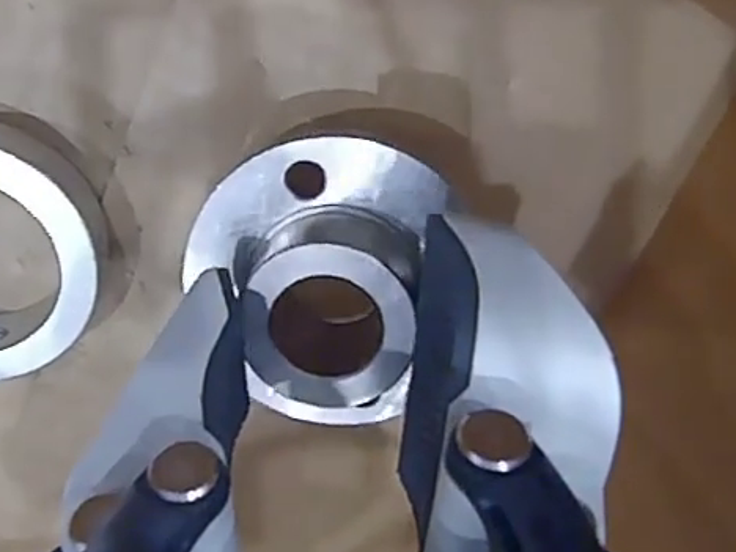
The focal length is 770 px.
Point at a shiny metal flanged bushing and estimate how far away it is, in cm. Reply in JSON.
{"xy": [316, 224], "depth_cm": 12.7}
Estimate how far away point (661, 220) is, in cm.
17.5
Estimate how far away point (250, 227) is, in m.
0.133
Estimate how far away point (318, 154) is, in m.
0.128
